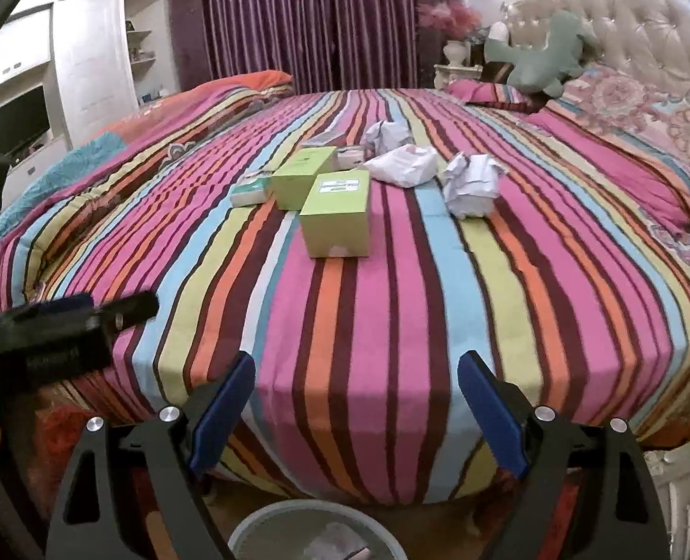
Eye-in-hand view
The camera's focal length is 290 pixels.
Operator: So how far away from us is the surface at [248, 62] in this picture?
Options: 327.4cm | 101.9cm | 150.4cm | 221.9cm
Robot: 221.9cm
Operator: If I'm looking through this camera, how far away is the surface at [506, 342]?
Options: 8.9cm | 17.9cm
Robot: 17.9cm
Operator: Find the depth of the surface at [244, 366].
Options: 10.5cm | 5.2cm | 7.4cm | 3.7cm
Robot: 10.5cm
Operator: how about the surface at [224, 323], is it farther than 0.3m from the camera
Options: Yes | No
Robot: No
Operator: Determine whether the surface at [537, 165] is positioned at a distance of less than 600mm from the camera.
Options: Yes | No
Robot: Yes
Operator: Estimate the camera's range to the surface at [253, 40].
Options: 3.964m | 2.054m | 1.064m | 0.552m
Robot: 2.054m
